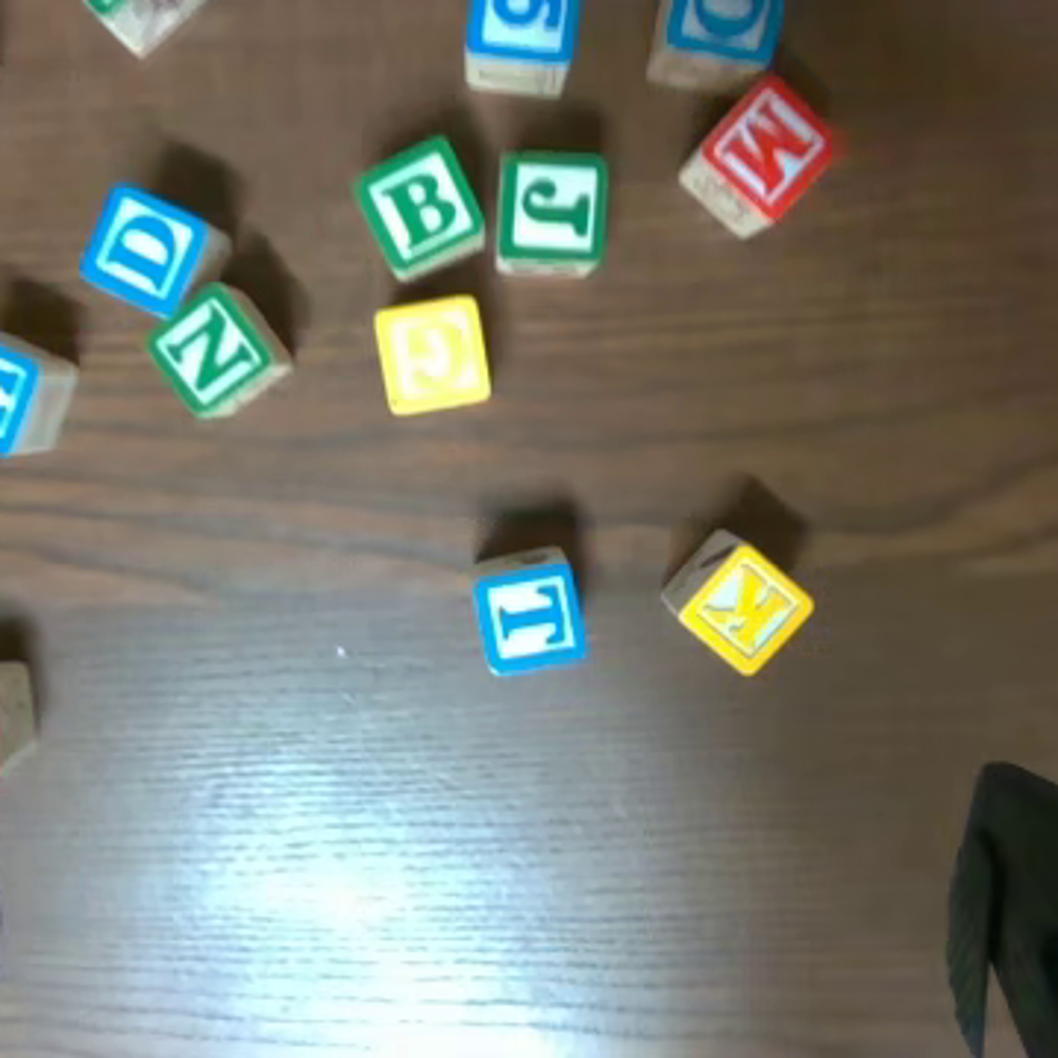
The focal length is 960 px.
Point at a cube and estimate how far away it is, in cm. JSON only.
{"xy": [739, 603], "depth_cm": 28.8}
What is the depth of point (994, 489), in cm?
31.1
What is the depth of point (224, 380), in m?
0.282
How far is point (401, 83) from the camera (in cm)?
29.8
